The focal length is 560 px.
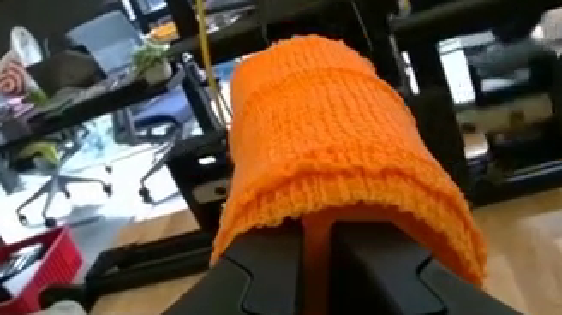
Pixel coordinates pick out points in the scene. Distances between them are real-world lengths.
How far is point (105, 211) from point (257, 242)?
3.346m

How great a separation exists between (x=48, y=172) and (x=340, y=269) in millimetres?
3653

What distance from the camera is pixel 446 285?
6.9 cm

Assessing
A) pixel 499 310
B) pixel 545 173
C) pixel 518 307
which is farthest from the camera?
pixel 545 173

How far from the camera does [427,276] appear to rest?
7.1cm

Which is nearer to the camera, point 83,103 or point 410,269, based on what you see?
point 410,269

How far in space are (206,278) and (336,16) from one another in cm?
21.1

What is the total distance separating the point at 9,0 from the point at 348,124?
3.741 meters

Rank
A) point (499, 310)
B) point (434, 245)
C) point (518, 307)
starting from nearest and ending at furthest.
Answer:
point (499, 310) → point (434, 245) → point (518, 307)

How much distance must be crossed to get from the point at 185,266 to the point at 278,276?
649 mm

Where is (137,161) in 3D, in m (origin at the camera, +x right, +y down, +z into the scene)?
(-0.898, 0.026, 3.423)

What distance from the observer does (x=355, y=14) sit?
0.261 metres

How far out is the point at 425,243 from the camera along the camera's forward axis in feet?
0.297

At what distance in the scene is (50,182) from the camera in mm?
3460

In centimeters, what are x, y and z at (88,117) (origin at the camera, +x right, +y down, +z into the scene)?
(-72.5, -15.1, 202.9)

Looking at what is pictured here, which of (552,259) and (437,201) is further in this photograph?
(552,259)

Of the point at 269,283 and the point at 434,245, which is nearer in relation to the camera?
the point at 269,283

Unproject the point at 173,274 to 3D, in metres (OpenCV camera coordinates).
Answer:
(-0.136, 0.147, 0.701)

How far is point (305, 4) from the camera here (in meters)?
0.268

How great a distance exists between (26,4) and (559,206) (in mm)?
3451

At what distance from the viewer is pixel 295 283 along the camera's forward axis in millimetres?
69

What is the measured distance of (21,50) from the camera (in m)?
3.132

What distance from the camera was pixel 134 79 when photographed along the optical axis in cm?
195.0
